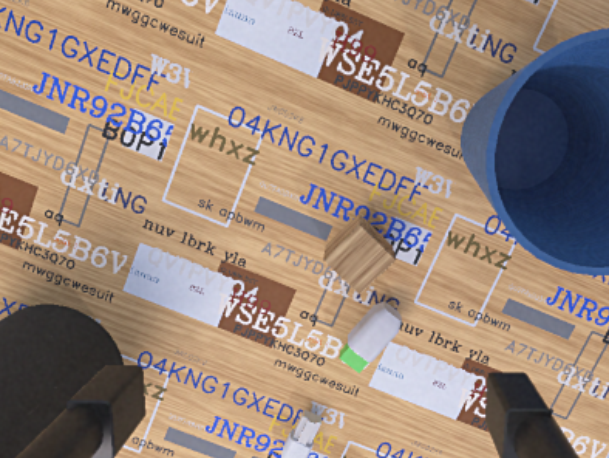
Measured from the fingertips in the gripper frame, the plug near (300, 440) lies two centimetres to the left, eleven centimetres down and thirteen centimetres forward.
Measured from the fingertips in the gripper frame, the cup near (603, 150) lies thirteen centimetres to the right, six centimetres up and eleven centimetres forward.
Measured from the fingertips in the gripper frame, the cube near (359, 254) lies one centimetre to the right, one centimetre up and eleven centimetres forward.
Measured from the fingertips in the gripper frame, point (370, 147) lies two centimetres to the right, six centimetres up and fourteen centimetres forward.
